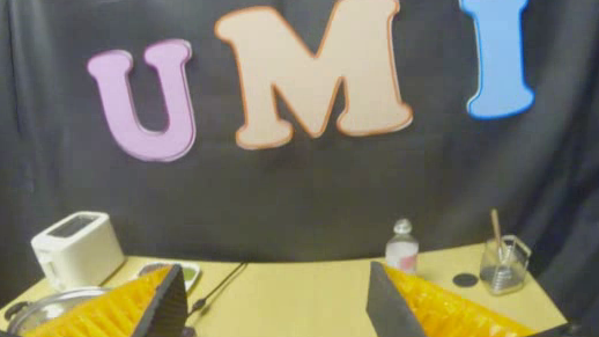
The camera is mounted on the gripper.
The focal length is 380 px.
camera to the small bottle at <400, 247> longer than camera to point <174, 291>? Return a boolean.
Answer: true
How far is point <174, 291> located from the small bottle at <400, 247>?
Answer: Looks like 57.7 cm.
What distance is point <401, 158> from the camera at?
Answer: Depth: 74.3 cm.
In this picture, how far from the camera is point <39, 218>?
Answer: Close to 79.9 cm.
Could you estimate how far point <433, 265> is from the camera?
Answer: I'd estimate 76.8 cm.
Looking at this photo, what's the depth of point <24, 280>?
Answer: Approximately 80.5 cm.
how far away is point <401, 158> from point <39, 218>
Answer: About 91.1 cm apart.
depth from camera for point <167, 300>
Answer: It's 11.9 cm away.
